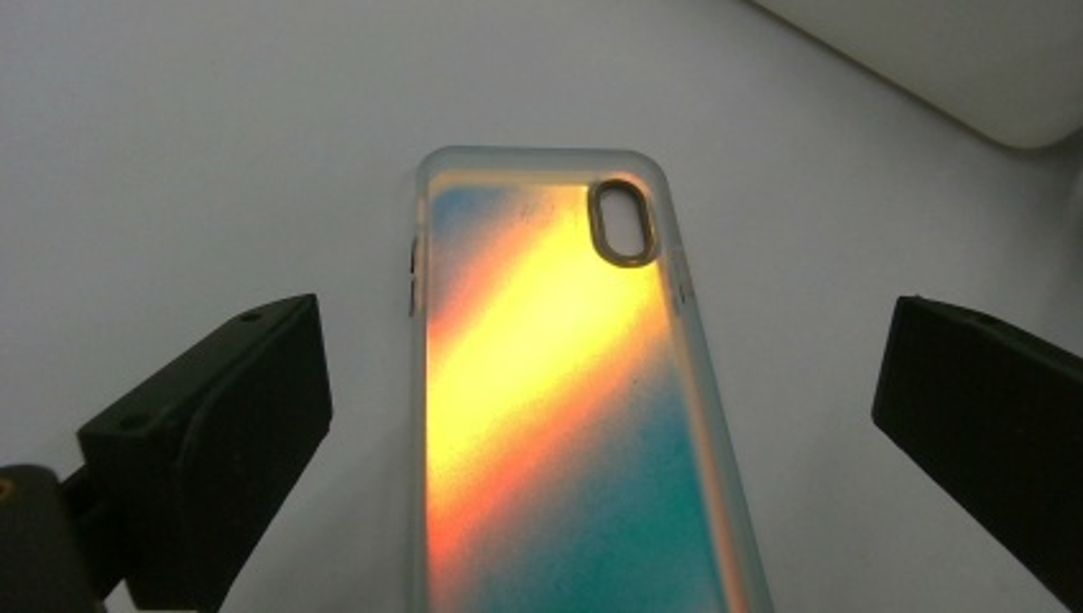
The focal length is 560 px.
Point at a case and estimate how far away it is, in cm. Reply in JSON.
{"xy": [563, 394], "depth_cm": 13.9}
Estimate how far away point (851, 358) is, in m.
0.158
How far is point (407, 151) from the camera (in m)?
0.171
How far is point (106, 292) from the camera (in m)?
0.135
